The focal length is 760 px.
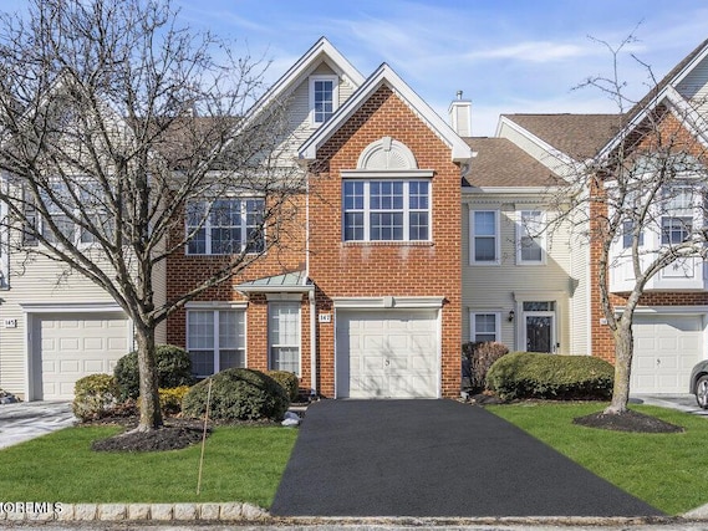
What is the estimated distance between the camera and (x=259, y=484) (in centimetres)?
942

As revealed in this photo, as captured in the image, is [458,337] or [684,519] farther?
[458,337]

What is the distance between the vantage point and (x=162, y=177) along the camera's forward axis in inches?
476

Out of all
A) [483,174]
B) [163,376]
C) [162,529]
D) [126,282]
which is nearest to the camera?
[162,529]

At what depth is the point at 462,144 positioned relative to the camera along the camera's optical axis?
18.6 meters

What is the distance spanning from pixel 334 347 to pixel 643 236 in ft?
27.8

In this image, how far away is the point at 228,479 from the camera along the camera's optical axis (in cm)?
956

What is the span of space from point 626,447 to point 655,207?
27.3ft

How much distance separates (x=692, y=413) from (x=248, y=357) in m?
10.3

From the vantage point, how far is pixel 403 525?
26.4 ft

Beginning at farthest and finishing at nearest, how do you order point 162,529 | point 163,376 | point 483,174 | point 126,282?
point 483,174
point 163,376
point 126,282
point 162,529

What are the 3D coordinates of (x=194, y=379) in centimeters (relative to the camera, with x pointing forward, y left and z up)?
(1838, 385, -277)

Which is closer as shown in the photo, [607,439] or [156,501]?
[156,501]

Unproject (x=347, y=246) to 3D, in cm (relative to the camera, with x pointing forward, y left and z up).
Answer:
(1878, 15, 46)

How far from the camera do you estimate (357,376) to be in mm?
19022

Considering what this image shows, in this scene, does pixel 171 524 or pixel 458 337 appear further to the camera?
pixel 458 337

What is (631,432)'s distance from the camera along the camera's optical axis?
515 inches

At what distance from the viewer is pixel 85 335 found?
766 inches

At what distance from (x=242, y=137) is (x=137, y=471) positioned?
617cm

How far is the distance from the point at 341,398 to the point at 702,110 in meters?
12.4

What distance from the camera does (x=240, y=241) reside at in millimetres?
20115

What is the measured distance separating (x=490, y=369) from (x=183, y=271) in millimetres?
8252

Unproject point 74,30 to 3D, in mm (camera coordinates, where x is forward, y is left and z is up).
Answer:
(11788, 4358, 3661)
